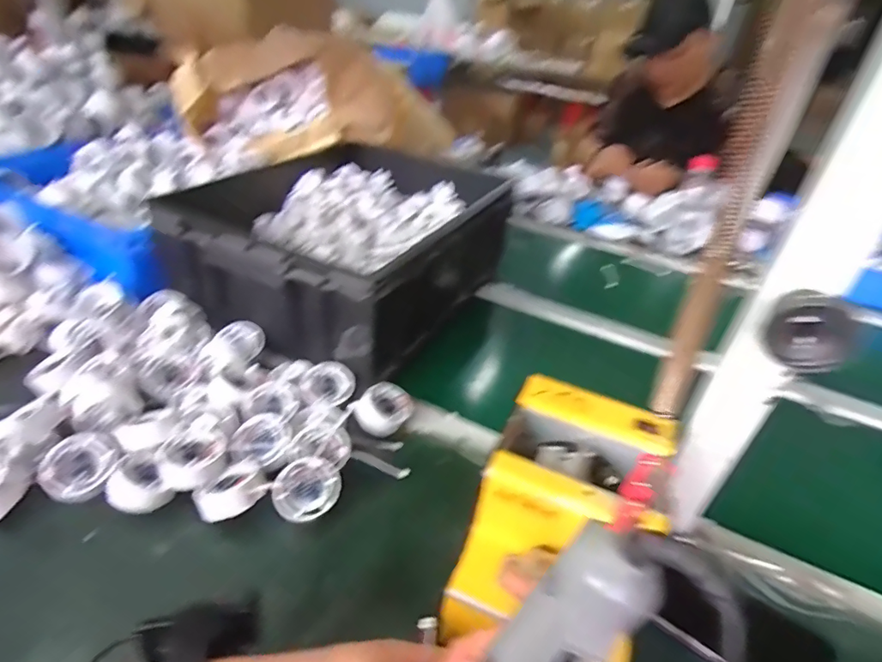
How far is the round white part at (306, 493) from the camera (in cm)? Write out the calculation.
Edges: (270, 489), (341, 489)
Actual size ≈ 6.6 cm
Size in the image = 341 − 270 = 71 px
Focal length ≈ 510 px
Depth = focal length × actual size ÷ size in the image = 510 × 6.6 ÷ 71 = 47.4 cm
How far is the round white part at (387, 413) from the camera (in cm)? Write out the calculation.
Edges: (362, 429), (403, 389)
Actual size ≈ 6.6 cm
Size in the image = √((403 − 362)² + (429 − 389)²) = 57 px
Depth = focal length × actual size ÷ size in the image = 510 × 6.6 ÷ 57 = 59.1 cm
